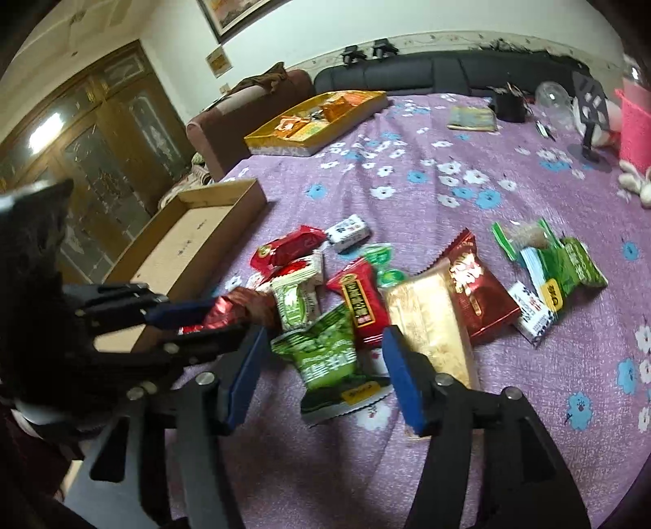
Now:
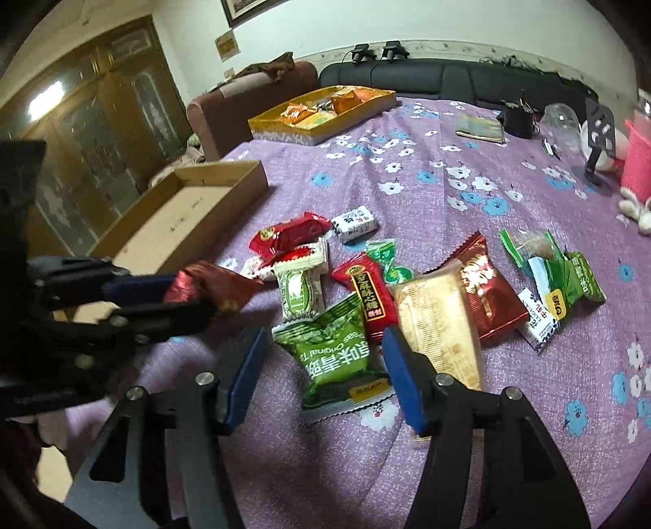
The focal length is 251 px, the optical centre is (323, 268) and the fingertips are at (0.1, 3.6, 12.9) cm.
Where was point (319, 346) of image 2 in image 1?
[311, 354]
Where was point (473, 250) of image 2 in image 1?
[461, 249]
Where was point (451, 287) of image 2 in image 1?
[440, 287]
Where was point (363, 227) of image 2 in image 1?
[355, 235]
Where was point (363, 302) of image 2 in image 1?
[353, 309]
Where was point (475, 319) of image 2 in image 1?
[465, 318]
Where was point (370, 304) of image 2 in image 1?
[359, 312]
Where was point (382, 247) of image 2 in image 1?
[371, 254]
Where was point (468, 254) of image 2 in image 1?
[455, 253]
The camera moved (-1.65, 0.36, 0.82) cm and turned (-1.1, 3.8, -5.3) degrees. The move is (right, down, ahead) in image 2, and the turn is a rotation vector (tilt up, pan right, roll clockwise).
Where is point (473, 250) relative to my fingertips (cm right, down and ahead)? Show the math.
Same point in image 1: (461, 249)
Lens distortion: too large to triangulate
Depth ≈ 13.0 cm
Right of the camera ≈ 9.0 cm
Down from the camera ≈ -1.1 cm
Offset = (right, down, depth) - fingertips = (9.0, -1.1, 13.0) - (0.1, 3.6, 12.9) = (8.9, -4.7, 0.1) cm
Would closing now pinch that exact spot? no
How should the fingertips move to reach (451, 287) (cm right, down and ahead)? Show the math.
Same point in image 1: (440, 287)
Lens distortion: too large to triangulate
Depth ≈ 11.4 cm
Right of the camera ≈ 6.4 cm
Down from the camera ≈ 1.0 cm
Offset = (right, down, depth) - fingertips = (6.4, 1.0, 11.4) - (0.1, 3.6, 12.9) = (6.3, -2.6, -1.5) cm
Would closing now pinch that exact spot? no
